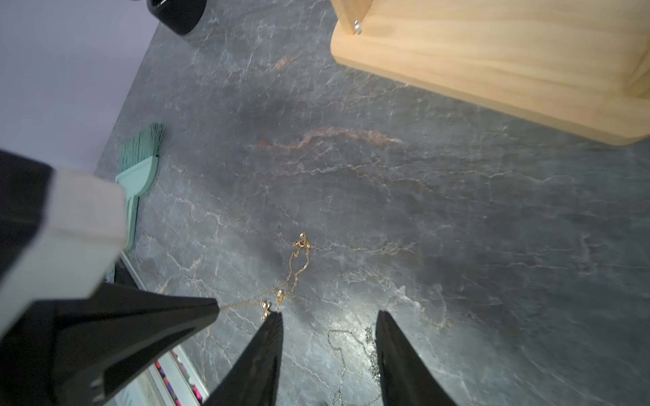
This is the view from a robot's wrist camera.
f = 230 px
nearer of pixel (533, 191) and pixel (106, 67): Pixel (533, 191).
pixel (387, 210) camera distance: 19.1 cm.
less depth (pixel (84, 203) vs pixel (350, 351)): Pixel (84, 203).
measured depth of pixel (565, 289): 13.5 cm.
distance from camera to pixel (388, 263): 18.2 cm.
